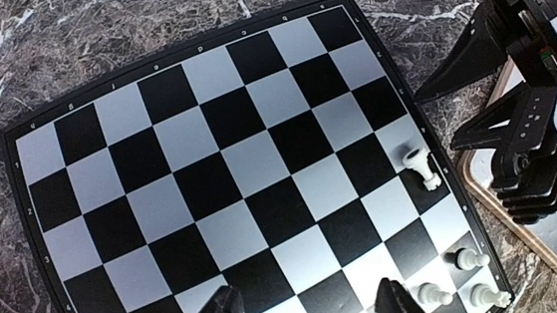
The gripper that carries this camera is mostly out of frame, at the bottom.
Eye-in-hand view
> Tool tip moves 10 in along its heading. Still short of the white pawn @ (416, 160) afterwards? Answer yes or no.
no
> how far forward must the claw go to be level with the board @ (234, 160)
4.3 in
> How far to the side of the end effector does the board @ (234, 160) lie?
left: 1.7 in
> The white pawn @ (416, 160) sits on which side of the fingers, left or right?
right
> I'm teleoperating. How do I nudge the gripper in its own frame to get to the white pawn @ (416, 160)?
right: 2.8 in, down: 1.0 in, forward: 4.7 in
